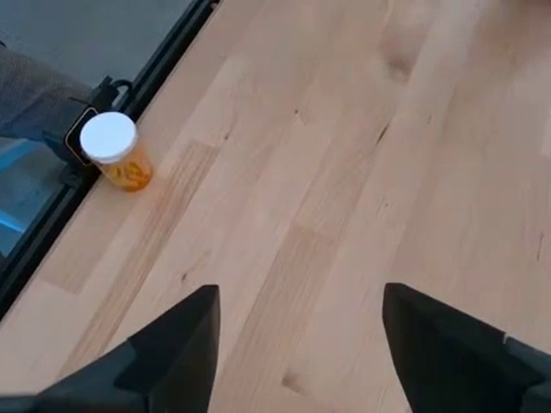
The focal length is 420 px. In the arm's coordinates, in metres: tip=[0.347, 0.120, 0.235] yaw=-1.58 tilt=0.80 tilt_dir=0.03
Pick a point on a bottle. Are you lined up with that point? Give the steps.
Bottle: pixel (112, 149)
Where the gripper would land if lowered straight down: (294, 385)
Error right in the picture: about -0.145 m
Error up in the picture: about 0.174 m
Picture right, in the arm's axes = (cos(yaw), sin(yaw)) = (cos(-1.58), sin(-1.58)) = (-0.009, -1.000)
Picture up, in the arm's axes = (-sin(yaw), cos(yaw)) = (1.000, -0.009)
Move = error right * picture right + error up * picture up = -0.145 * (-0.009, -1.000) + 0.174 * (1.000, -0.009) = (0.175, 0.143) m
Goal = tip + move = (0.347, 0.120) + (0.175, 0.143) = (0.522, 0.263) m
Length of the move = sqrt(0.175^2 + 0.143^2) = 0.226 m
Lined up (within 0.02 m)? 0.226 >= 0.02, so no
